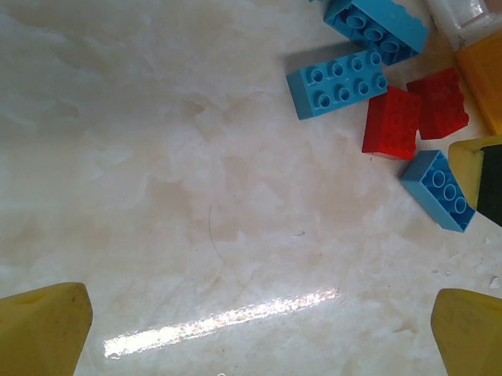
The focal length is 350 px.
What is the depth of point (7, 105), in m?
0.17
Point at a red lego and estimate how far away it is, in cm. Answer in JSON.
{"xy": [393, 111], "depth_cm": 24.3}
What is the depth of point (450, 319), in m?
0.09
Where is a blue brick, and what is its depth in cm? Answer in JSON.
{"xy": [363, 12], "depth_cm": 21.7}
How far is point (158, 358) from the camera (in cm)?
20.5
